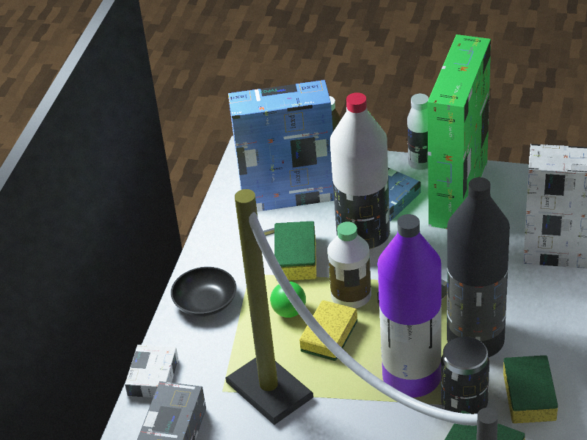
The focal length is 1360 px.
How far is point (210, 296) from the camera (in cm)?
218.9
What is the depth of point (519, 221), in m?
2.274
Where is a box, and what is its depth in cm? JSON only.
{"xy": [458, 126], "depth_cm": 212.0}
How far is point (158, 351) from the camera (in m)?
2.077
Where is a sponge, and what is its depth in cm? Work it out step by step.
Pixel: (530, 389)
Endpoints: (507, 393), (553, 385)
Size in the image = √((553 − 507)² + (393 − 385)²) = 47 px
Physical size ≈ 6.8 cm
Depth = focal length × physical size ÷ size in the image = 1360 × 6.8 ÷ 47 = 196.8 cm
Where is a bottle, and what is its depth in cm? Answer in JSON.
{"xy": [417, 132], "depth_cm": 233.7}
